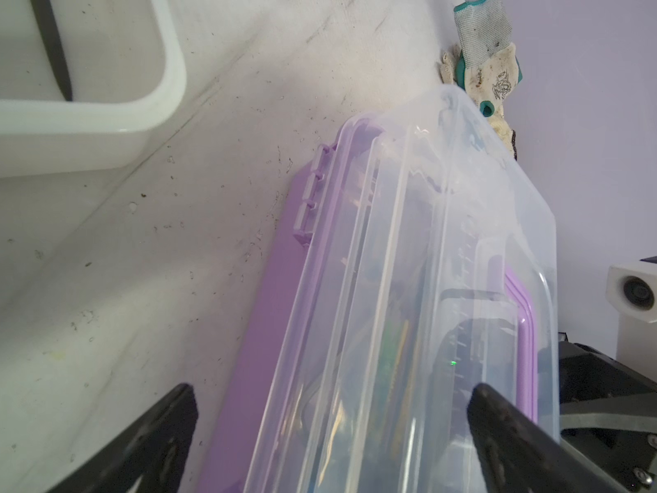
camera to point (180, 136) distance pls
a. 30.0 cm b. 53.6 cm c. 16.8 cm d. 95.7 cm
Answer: c.
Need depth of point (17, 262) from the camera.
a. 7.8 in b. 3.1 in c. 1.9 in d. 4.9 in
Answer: d.
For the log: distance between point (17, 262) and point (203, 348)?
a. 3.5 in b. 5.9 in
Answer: a.
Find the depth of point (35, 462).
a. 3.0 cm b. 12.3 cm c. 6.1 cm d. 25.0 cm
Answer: b.
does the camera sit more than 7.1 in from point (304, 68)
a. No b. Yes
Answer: b.
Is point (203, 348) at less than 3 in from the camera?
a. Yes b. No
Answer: b.
